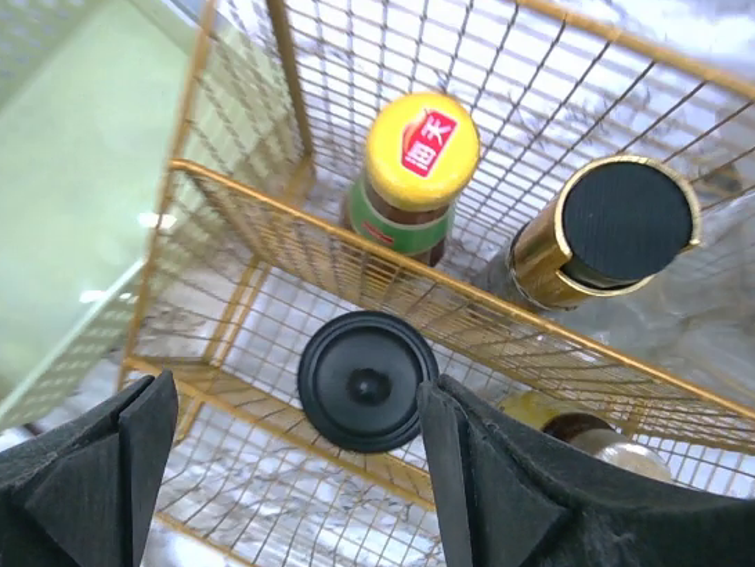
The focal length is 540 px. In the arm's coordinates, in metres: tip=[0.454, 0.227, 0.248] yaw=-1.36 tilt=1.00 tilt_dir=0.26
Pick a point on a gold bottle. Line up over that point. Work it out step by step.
Gold bottle: at (621, 223)
Spot straight below the gripper: (323, 386)
Gap right in the image ≈ 0.098 m
Gap up in the image ≈ 0.049 m
Image right, in the arm's axes = (cos(yaw), sin(yaw)) = (cos(-1.36), sin(-1.36)) = (0.209, -0.978)
Image up, in the arm's axes = (-sin(yaw), cos(yaw)) = (0.978, 0.209)
Move = gap right · image right + gap up · image up = 0.098 · (0.209, -0.978) + 0.049 · (0.978, 0.209) = (0.068, -0.086) m
New position = tip + move = (0.454, 0.227) + (0.068, -0.086) = (0.522, 0.141) m
Distance to move = √(0.068² + (-0.086)²) = 0.110 m
Already lined up (within 0.02 m)? 0.110 ≥ 0.02, so no
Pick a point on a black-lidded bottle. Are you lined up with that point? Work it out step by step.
Black-lidded bottle: at (368, 379)
Spot straight below the gripper: (323, 386)
Gap right in the image ≈ 0.019 m
Gap up in the image ≈ 0.002 m
Image right, in the arm's axes = (cos(yaw), sin(yaw)) = (cos(-1.36), sin(-1.36)) = (0.209, -0.978)
Image up, in the arm's axes = (-sin(yaw), cos(yaw)) = (0.978, 0.209)
Move = gap right · image right + gap up · image up = 0.019 · (0.209, -0.978) + 0.002 · (0.978, 0.209) = (0.006, -0.018) m
New position = tip + move = (0.454, 0.227) + (0.006, -0.018) = (0.460, 0.209) m
Distance to move = √(0.006² + (-0.018)²) = 0.019 m
Lined up (within 0.02 m)? 0.019 < 0.02, so yes
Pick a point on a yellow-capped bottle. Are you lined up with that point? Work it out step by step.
Yellow-capped bottle: at (422, 154)
Spot straight below the gripper: (323, 386)
Gap right in the image ≈ 0.035 m
Gap up in the image ≈ 0.065 m
Image right, in the arm's axes = (cos(yaw), sin(yaw)) = (cos(-1.36), sin(-1.36)) = (0.209, -0.978)
Image up, in the arm's axes = (-sin(yaw), cos(yaw)) = (0.978, 0.209)
Move = gap right · image right + gap up · image up = 0.035 · (0.209, -0.978) + 0.065 · (0.978, 0.209) = (0.071, -0.021) m
New position = tip + move = (0.454, 0.227) + (0.071, -0.021) = (0.525, 0.206) m
Distance to move = √(0.071² + (-0.021)²) = 0.074 m
Lined up (within 0.02 m)? 0.074 ≥ 0.02, so no
